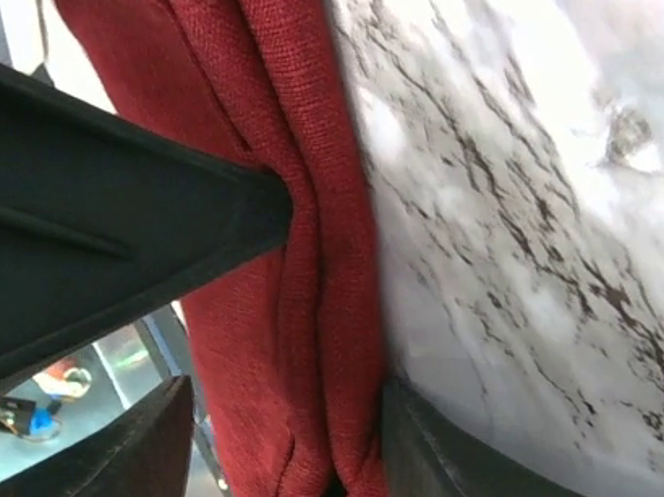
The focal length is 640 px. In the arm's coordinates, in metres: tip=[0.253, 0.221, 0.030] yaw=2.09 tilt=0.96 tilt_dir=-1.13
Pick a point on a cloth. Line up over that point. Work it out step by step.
Cloth: pixel (195, 13)
Going straight down, the gripper lands at: (286, 391)
Offset right in the picture ≈ -0.032 m
Offset up in the picture ≈ 0.076 m
Picture right, in the arm's axes = (cos(yaw), sin(yaw)) = (cos(2.09), sin(2.09)) = (-0.496, 0.868)
Picture up, in the arm's axes = (-sin(yaw), cos(yaw)) = (-0.868, -0.496)
Move = offset right × picture right + offset up × picture up = -0.032 × (-0.496, 0.868) + 0.076 × (-0.868, -0.496) = (-0.050, -0.065) m
Target = tip + move = (0.253, 0.221) + (-0.050, -0.065) = (0.203, 0.156) m
Distance to move = √((-0.050)² + (-0.065)²) = 0.082 m
Lined up before moving (within 0.02 m)? 0.082 ≥ 0.02, so no
